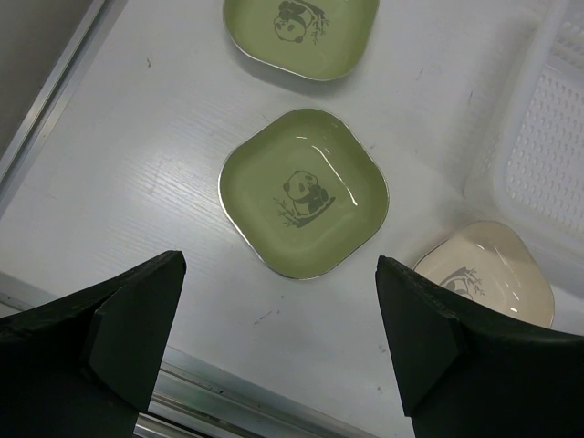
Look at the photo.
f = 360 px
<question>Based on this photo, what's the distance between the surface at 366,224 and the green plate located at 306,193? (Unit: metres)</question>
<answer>0.068 metres</answer>
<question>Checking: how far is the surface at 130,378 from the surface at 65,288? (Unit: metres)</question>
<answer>0.281 metres</answer>
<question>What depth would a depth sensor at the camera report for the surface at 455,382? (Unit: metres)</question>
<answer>0.078 metres</answer>
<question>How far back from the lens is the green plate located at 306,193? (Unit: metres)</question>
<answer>0.365 metres</answer>
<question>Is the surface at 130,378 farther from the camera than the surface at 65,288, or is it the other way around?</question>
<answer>the surface at 65,288</answer>
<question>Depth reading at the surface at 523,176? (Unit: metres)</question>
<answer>0.397 metres</answer>
